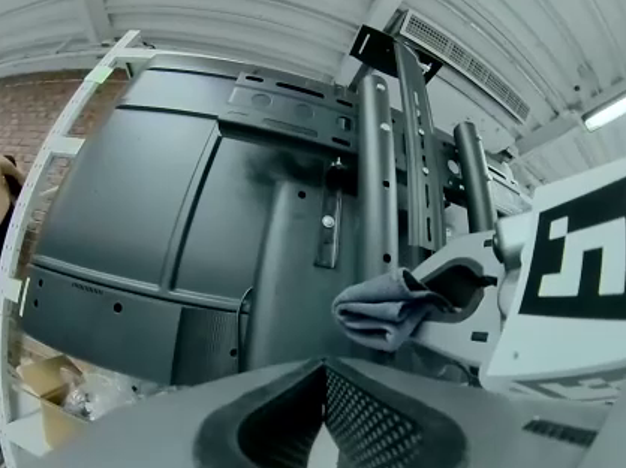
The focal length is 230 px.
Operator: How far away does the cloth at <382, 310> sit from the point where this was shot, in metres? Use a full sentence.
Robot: Relative to the camera, the cloth at <382, 310> sits at a depth of 0.150 m.
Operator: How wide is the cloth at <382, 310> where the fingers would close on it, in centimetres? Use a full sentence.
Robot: Measured across, the cloth at <382, 310> comes to 4.8 cm.
